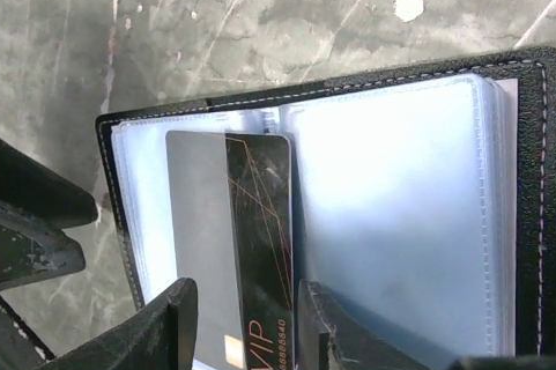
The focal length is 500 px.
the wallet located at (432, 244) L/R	Right.
